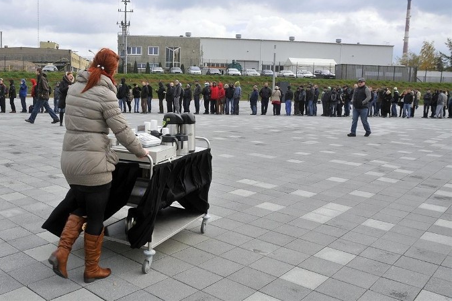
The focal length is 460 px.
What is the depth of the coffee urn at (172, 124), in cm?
457.4
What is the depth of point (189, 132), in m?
4.621
